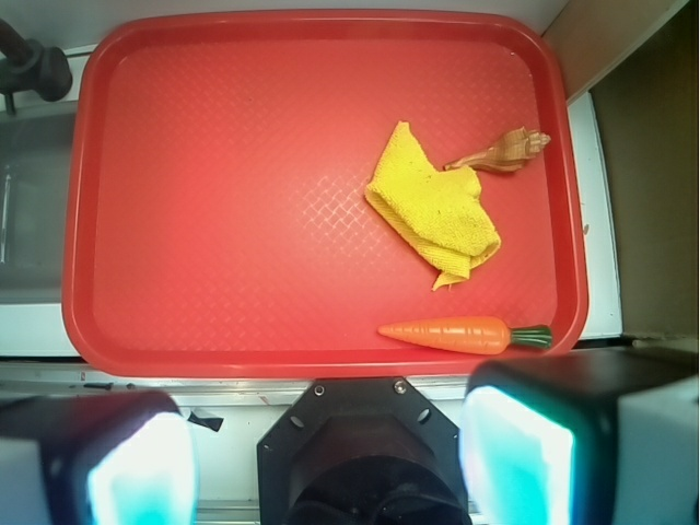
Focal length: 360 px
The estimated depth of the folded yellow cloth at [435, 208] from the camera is 27.3 centimetres.
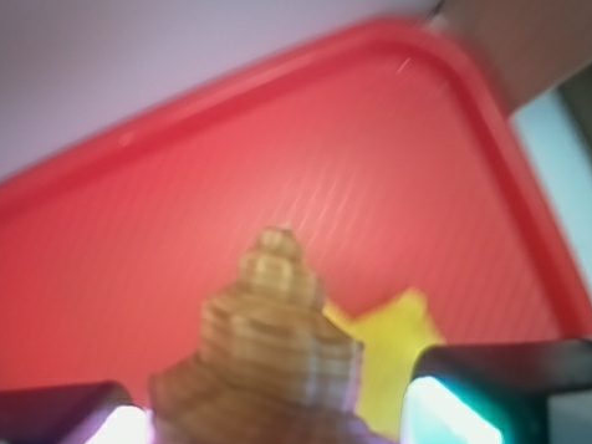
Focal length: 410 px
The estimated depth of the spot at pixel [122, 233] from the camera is 23.8 centimetres.
